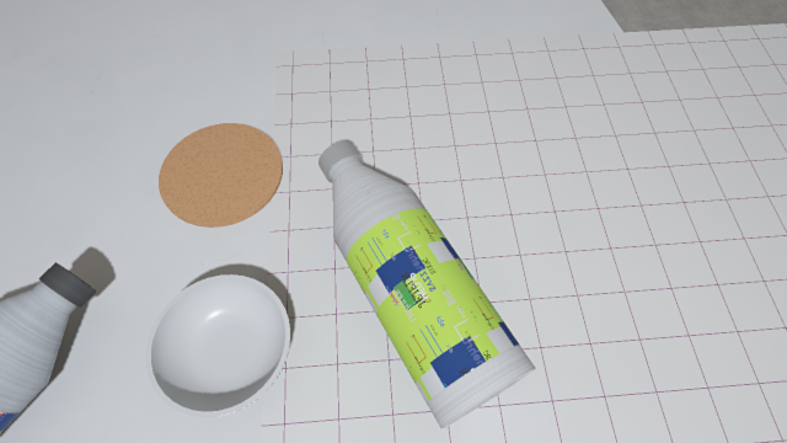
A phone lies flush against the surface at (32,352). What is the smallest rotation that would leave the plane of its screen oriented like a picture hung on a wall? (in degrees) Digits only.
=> 19
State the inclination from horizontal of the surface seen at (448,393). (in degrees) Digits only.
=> 45
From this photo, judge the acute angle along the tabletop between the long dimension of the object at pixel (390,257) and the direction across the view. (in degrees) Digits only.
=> 60
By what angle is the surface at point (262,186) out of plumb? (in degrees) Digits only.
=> 90
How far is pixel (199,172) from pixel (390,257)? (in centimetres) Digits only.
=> 18.8
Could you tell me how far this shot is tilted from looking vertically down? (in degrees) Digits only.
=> 28
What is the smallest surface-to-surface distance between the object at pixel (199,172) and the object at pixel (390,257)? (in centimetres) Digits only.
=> 4.2
